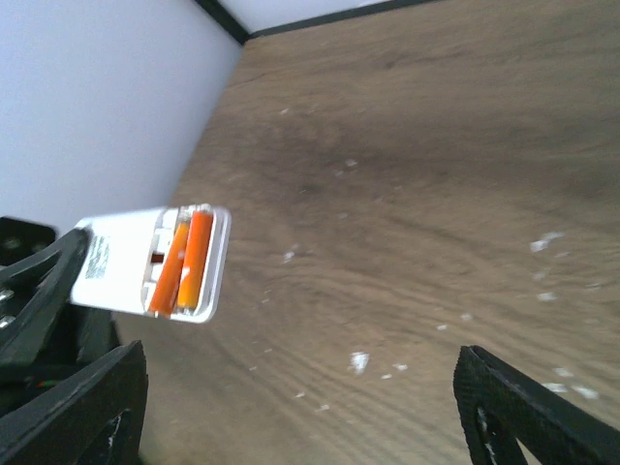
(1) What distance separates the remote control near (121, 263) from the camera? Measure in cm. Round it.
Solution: About 19 centimeters.
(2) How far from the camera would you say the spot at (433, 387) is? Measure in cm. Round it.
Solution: About 32 centimeters.
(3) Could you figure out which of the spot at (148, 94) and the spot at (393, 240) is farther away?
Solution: The spot at (148, 94).
